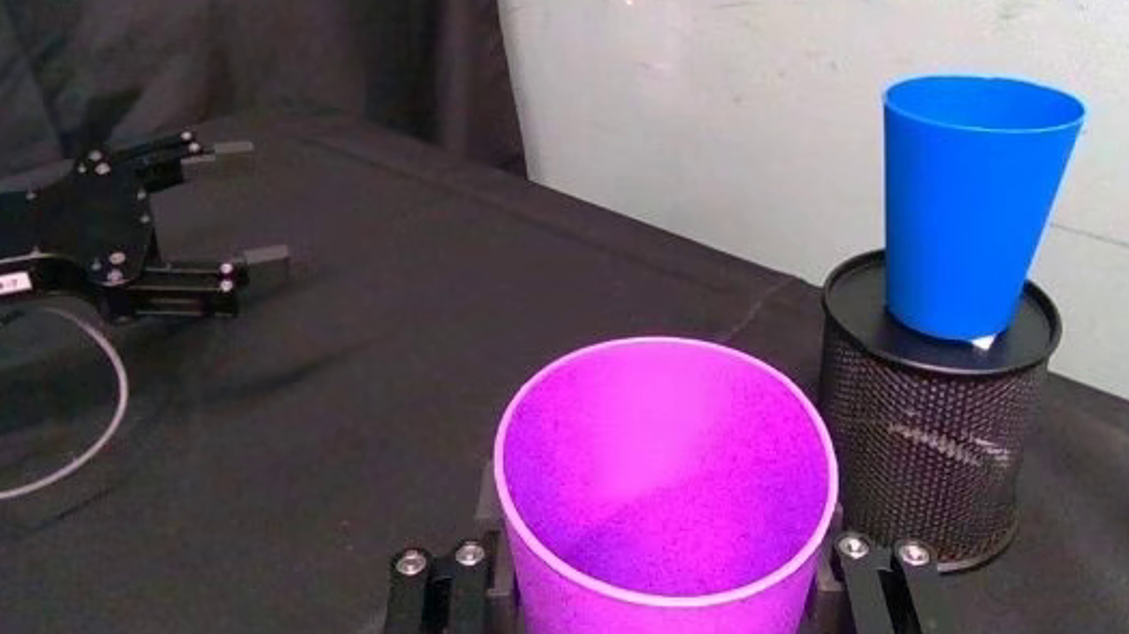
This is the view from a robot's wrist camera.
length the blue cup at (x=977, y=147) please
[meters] Around 0.095 meters, longest side.
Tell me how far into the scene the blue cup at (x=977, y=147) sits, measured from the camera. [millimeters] Estimated at 260 millimeters.
